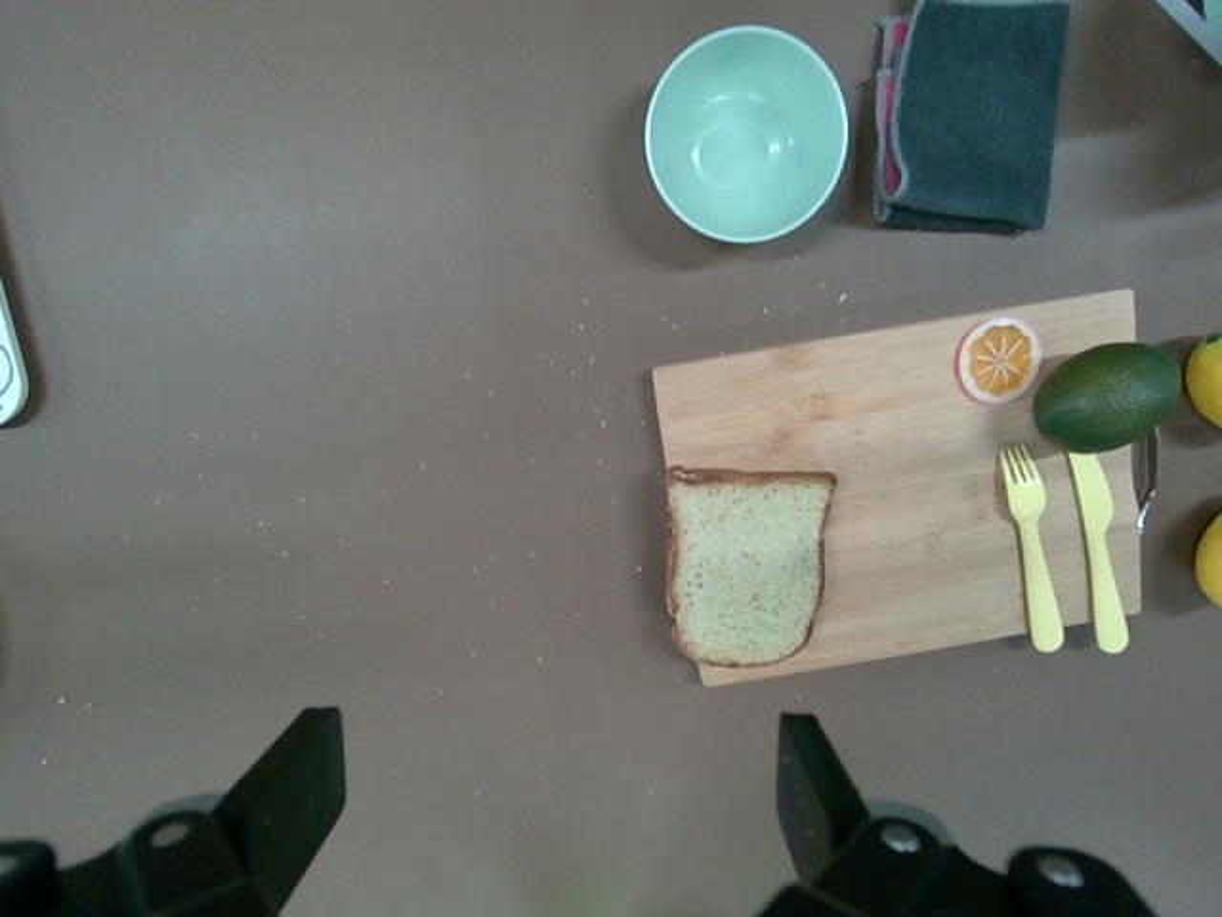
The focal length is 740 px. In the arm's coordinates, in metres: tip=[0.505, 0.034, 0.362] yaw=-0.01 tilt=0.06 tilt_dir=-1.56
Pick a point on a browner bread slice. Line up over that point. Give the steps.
Browner bread slice: pixel (745, 558)
Going straight down, the gripper lands at: (594, 456)
Offset right in the image ≈ 0.103 m
Offset up in the image ≈ -0.068 m
Image right, in the arm's axes = (cos(yaw), sin(yaw)) = (cos(-0.01), sin(-0.01)) = (1.000, -0.010)
Image up, in the arm's axes = (-sin(yaw), cos(yaw)) = (0.010, 1.000)
Move = offset right · image right + offset up · image up = 0.103 · (1.000, -0.010) + (-0.068) · (0.010, 1.000) = (0.102, -0.069) m
Goal = tip + move = (0.505, 0.034) + (0.102, -0.069) = (0.607, -0.035) m
Distance to move = √(0.102² + (-0.069)²) = 0.123 m
Lined up already (within 0.02 m)? 0.123 ≥ 0.02, so no
